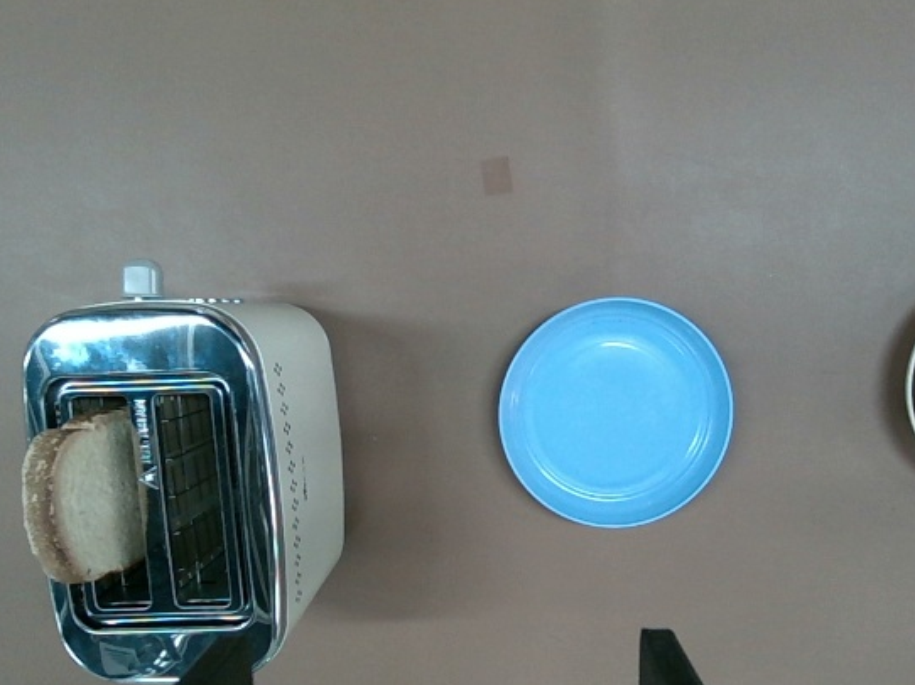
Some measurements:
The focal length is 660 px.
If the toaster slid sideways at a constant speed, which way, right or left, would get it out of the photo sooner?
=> Left.
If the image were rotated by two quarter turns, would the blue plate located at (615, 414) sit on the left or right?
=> Left.
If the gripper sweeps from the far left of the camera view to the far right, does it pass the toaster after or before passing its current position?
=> Before.
